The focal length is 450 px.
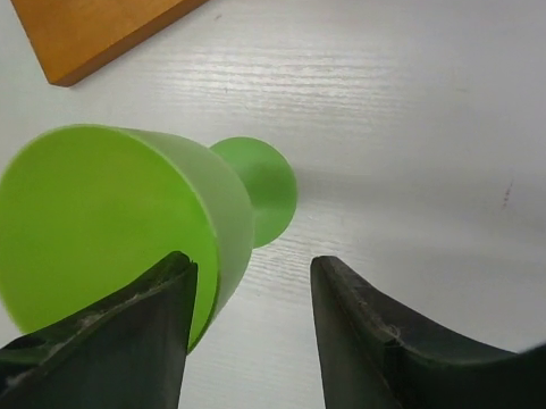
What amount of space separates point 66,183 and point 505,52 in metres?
0.238

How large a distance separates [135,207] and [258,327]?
0.184 m

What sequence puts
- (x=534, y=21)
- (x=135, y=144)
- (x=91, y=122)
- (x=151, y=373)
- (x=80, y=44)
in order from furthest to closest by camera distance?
(x=91, y=122), (x=80, y=44), (x=534, y=21), (x=135, y=144), (x=151, y=373)

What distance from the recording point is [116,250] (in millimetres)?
150

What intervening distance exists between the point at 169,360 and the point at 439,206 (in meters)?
0.207

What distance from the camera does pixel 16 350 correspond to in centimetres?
6.7

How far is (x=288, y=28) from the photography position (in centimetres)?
27.5

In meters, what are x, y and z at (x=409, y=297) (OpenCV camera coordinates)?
(0.085, 0.058, 0.280)

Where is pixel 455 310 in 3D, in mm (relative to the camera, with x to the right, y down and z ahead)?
(112, 65, 275)

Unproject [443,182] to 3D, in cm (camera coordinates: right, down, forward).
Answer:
(10.1, -1.3, 26.7)

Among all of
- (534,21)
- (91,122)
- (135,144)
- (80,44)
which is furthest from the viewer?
(91,122)

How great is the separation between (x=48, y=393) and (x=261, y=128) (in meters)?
0.252

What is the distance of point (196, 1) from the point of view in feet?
0.907

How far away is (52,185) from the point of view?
0.143 metres

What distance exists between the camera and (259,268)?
0.982 ft

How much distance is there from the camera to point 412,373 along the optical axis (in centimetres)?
6.1

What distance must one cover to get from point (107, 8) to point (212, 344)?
23.6 cm

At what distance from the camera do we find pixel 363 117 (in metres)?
0.272

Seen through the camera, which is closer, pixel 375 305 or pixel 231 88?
pixel 375 305

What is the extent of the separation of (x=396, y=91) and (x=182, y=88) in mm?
137

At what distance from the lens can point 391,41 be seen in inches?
10.36

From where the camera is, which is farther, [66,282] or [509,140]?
[509,140]
